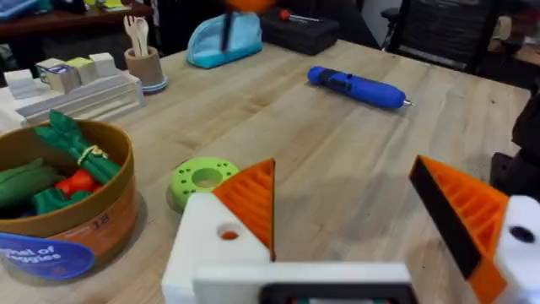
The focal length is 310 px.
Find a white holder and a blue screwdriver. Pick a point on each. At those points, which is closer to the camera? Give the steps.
White holder: at (91, 100), depth ≈ 48.0 cm
Blue screwdriver: at (359, 87), depth ≈ 61.1 cm
Compare the depths: 48.0 < 61.1
Closer: white holder
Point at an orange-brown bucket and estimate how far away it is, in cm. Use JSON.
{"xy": [100, 214], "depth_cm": 25.9}
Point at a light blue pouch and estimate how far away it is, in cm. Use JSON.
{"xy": [243, 37], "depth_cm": 74.5}
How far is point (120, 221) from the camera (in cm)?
28.7
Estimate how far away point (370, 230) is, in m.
0.367
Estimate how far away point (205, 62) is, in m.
0.684
